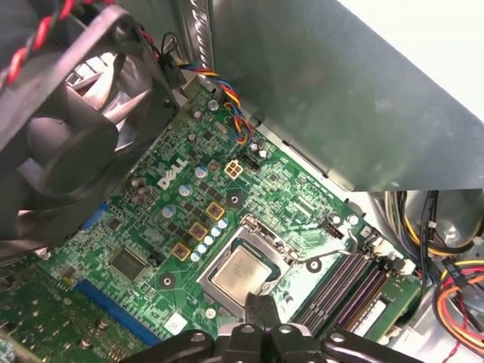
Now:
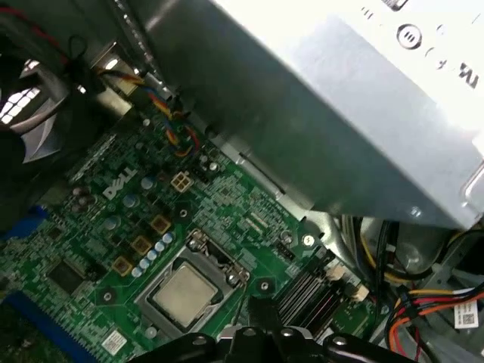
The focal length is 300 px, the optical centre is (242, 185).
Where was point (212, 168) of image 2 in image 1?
[262, 155]
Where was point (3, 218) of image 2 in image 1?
[85, 208]
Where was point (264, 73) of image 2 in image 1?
[365, 59]
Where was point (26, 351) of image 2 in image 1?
[103, 332]
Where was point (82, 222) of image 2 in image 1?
[139, 212]
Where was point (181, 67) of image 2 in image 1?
[245, 59]
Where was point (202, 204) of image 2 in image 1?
[251, 190]
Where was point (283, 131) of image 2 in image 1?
[361, 112]
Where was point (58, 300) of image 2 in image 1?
[121, 287]
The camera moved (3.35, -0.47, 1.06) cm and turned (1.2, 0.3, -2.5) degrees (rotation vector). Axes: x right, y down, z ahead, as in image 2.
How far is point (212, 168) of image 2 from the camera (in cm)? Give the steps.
In image 1: (262, 155)
Lens distortion: small
Corrected for the turn = (262, 155) rotated by (-1.2, -0.3, 2.5) degrees = (262, 162)
Parallax in x = 262 - 212 = 50 px
Pixels from centre = 262 - 242 = 20 px
Depth = (focal length * move right - pixels from centre * move ahead) / parallax = (300 * 3.35 - 20 * 1.06) / 50 = (1005 - 21.2) / 50 = 983.8 / 50 = 19.7 cm
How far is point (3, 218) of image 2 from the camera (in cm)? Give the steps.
In image 1: (85, 208)
Lens distortion: small
Corrected for the turn = (85, 208) rotated by (-1.2, -0.3, 2.5) degrees = (82, 207)
Parallax in x = 82 - 3 = 79 px
Pixels from centre = 82 - 242 = -160 px
Depth = (focal length * move right - pixels from centre * move ahead) / parallax = (300 * 3.35 - (-160) * 1.06) / 79 = (1005 - (-169.6)) / 79 = 1174.6 / 79 = 14.9 cm
